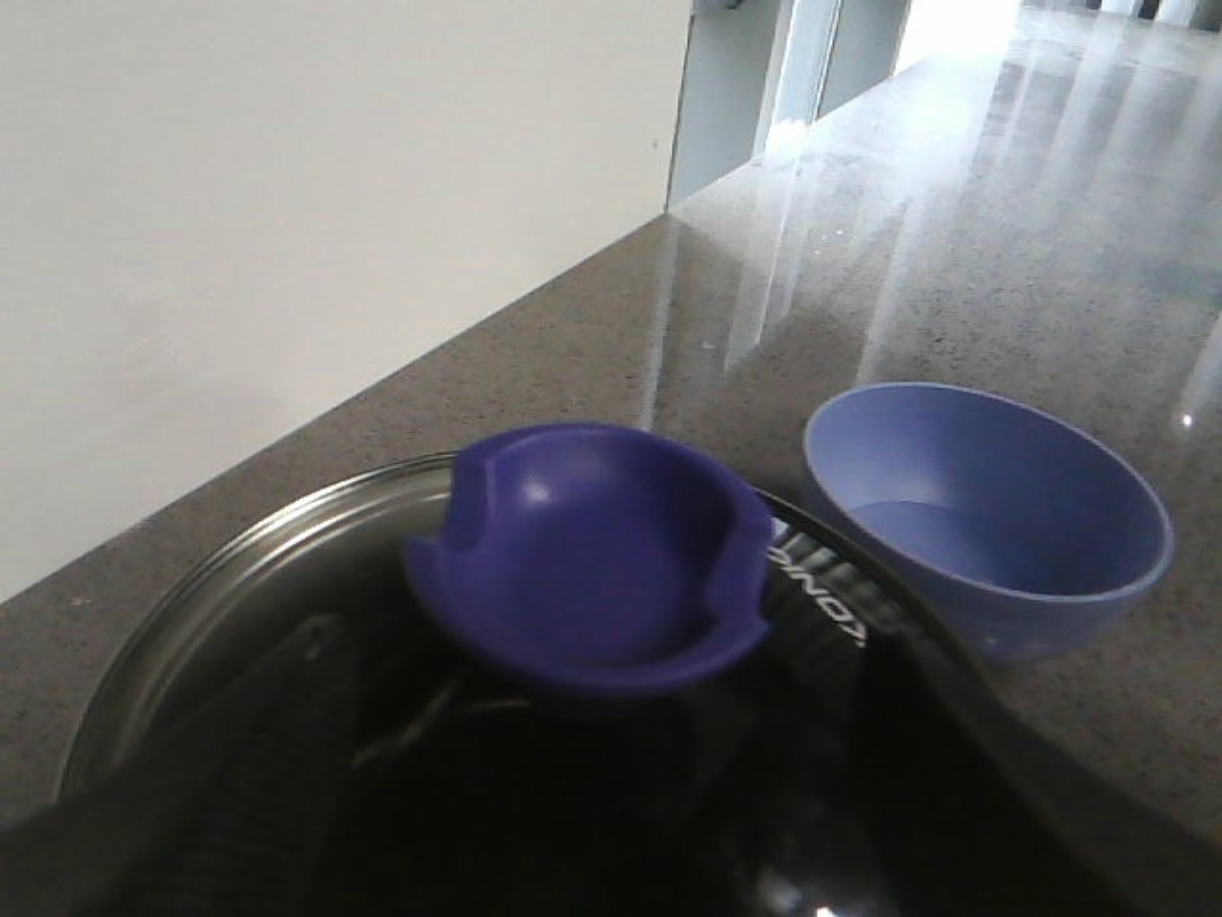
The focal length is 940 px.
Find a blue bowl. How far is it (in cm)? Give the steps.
Position in the image: (1016, 524)
Edge pixels: (852, 390), (1122, 614)
Span in the image = √((1122 - 852)² + (614 - 390)²) = 351 px
True span ≈ 15.6 cm
Depth = focal length × true span / span in the image = 940 × 15.6 / 351 = 41.8 cm
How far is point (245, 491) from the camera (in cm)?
43.0
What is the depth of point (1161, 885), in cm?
6.6
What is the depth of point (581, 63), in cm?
59.9
